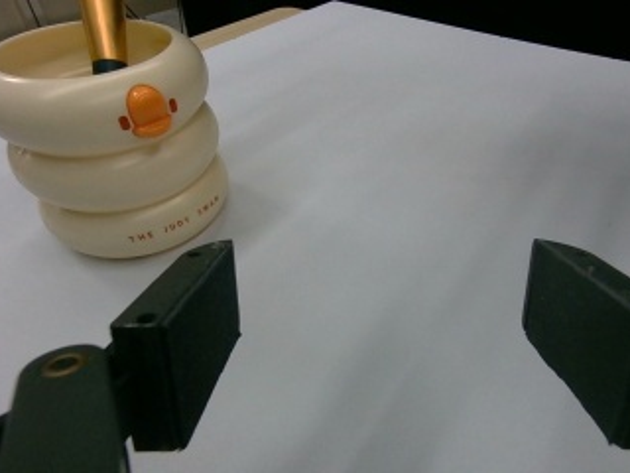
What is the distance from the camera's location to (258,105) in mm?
379

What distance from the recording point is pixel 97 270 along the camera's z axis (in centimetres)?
24.0

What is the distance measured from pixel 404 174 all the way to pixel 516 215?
0.081 meters

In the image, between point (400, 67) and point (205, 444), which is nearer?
point (205, 444)

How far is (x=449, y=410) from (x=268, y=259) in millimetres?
122

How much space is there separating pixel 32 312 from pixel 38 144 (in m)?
0.084

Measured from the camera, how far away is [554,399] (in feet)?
0.579

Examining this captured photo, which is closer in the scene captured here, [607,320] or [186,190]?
[607,320]

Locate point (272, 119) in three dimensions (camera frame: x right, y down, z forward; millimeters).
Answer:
(-35, -98, 361)

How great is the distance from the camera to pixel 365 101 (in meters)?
0.383

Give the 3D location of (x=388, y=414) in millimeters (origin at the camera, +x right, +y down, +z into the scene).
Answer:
(31, 74, 175)

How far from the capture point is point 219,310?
0.093 meters

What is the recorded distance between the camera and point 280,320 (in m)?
0.212

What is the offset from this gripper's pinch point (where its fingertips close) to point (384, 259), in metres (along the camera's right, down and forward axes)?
(0.021, 0.005, 0.128)

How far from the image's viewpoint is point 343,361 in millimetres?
194

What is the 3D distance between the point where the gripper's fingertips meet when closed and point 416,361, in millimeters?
98

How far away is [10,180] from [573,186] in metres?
0.388

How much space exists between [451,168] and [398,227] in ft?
0.259

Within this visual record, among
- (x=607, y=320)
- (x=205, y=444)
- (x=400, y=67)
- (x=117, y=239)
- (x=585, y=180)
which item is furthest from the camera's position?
(x=400, y=67)

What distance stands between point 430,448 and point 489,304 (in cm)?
8.3

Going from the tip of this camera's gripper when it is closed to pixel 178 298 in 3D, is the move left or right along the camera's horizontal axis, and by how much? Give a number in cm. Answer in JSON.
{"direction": "left", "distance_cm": 4.2}

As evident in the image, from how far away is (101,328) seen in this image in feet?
0.695

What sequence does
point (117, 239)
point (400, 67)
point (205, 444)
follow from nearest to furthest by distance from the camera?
1. point (205, 444)
2. point (117, 239)
3. point (400, 67)

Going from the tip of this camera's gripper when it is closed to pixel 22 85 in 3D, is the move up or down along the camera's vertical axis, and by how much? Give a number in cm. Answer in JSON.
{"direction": "up", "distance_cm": 6.9}

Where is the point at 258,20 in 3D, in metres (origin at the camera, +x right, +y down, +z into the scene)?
(-0.073, -0.285, 0.571)

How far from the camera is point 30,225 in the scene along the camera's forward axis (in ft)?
0.883

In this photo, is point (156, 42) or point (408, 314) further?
point (156, 42)
